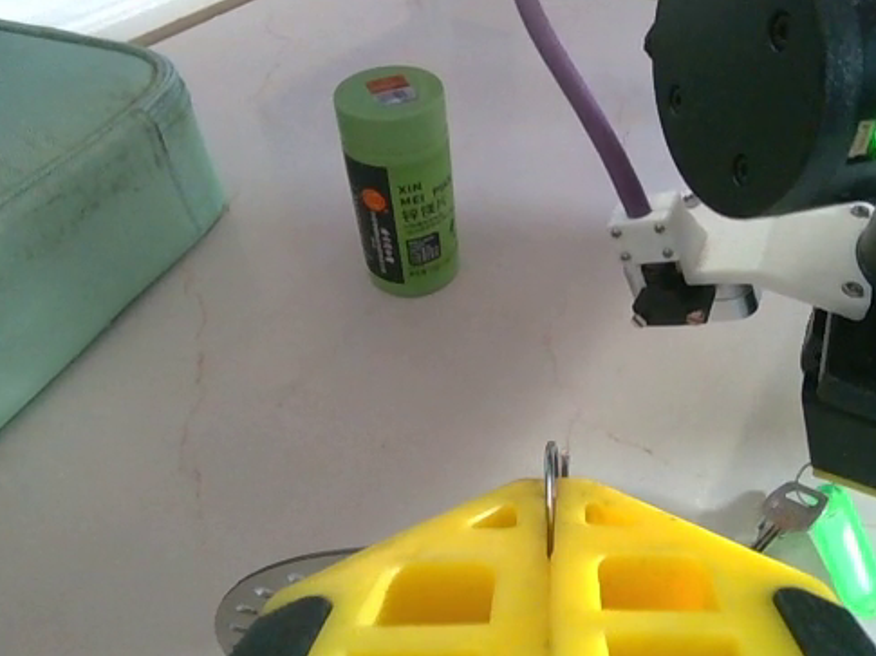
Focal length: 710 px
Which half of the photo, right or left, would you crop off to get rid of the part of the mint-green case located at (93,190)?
left
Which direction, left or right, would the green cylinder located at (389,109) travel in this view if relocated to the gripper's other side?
right
